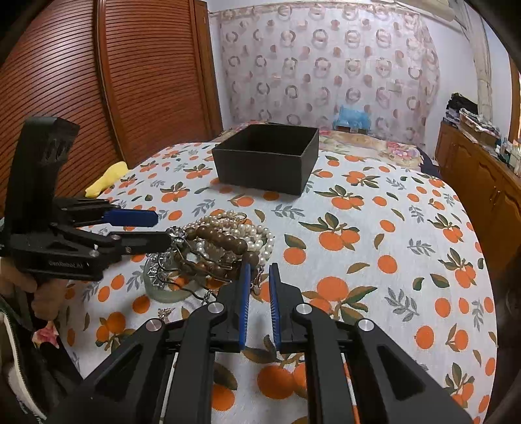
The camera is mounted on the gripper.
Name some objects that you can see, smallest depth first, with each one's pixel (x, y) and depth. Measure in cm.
1. black box: [276, 157], 23.2 cm
2. yellow cloth: [115, 172], 58.1 cm
3. blue plastic bag: [355, 119], 163.0 cm

